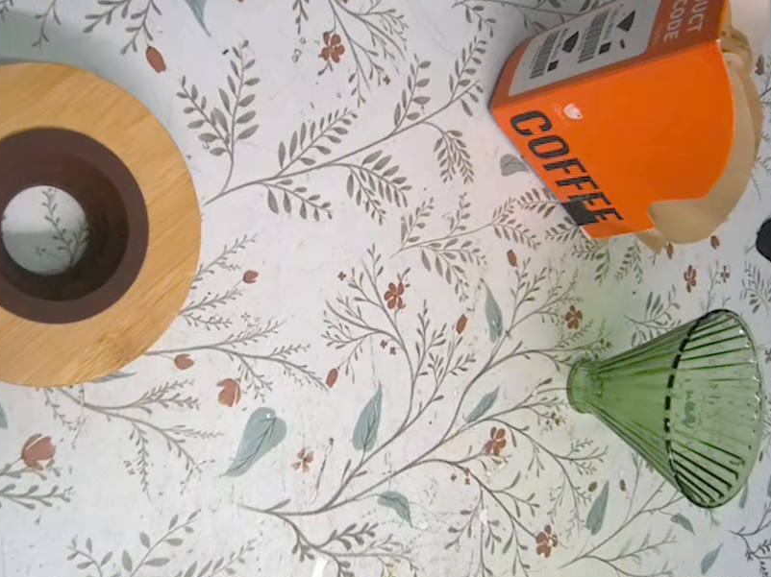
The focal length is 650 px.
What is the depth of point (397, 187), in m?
0.320
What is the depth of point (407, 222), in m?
0.325
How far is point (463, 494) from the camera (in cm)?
35.1
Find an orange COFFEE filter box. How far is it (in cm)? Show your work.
Position in the image: (626, 109)
Opposite edges: (611, 2), (714, 228)
Apparent span = √((714 − 611)² + (228 − 2)²) = 248 px
Actual span ≈ 12.2 cm
Depth = focal length × actual span ÷ apparent span = 650 × 12.2 ÷ 248 = 32.0 cm
